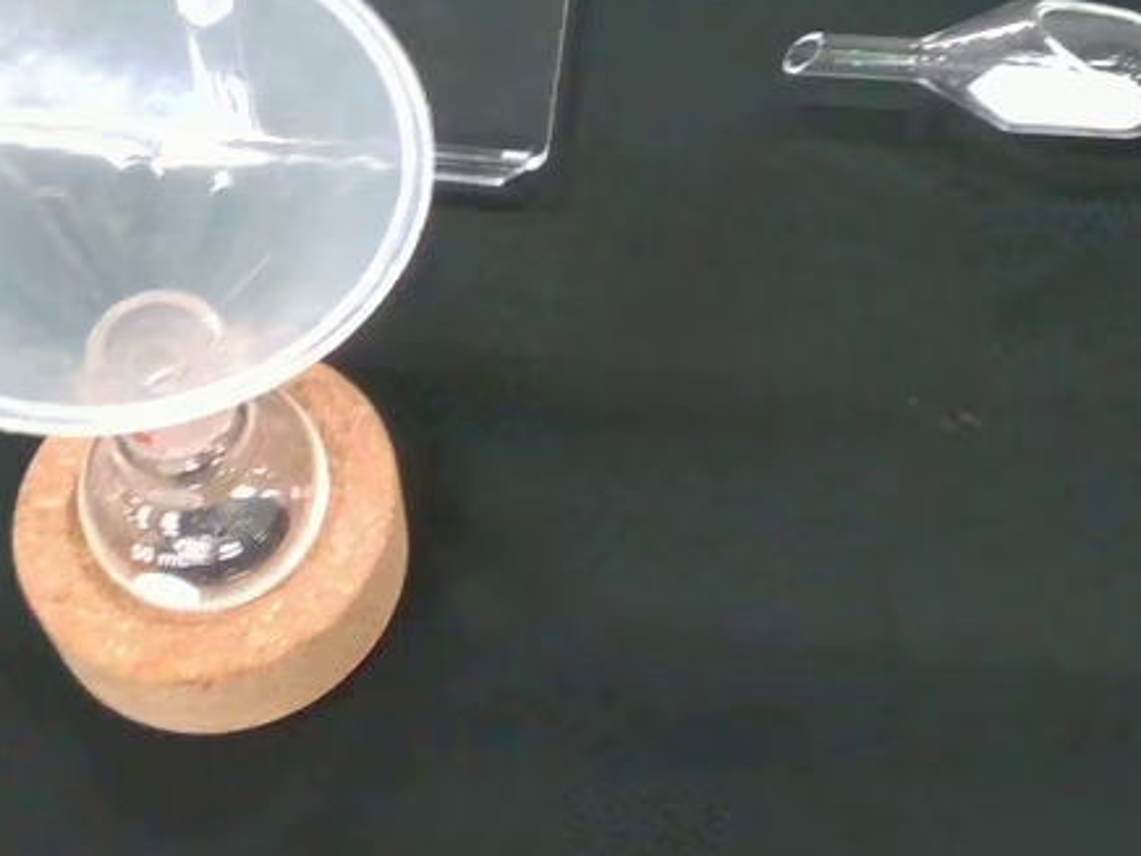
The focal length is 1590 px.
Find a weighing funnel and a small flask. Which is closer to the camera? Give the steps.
Weighing funnel: pixel (1035, 74), depth ≈ 43.0 cm
Small flask: pixel (200, 506), depth ≈ 32.4 cm
Depths: 32.4 < 43.0
Closer to the camera: small flask
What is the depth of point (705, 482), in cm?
37.5
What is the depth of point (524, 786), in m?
0.333
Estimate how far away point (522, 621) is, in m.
0.354
